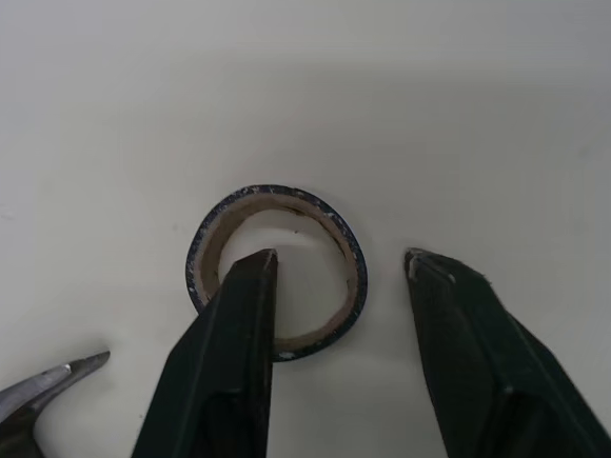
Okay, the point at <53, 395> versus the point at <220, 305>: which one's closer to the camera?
point at <220, 305>
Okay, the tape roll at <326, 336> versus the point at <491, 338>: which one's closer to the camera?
point at <491, 338>
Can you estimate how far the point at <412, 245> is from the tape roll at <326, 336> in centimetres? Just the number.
3.1
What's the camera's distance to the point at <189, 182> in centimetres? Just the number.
11.2
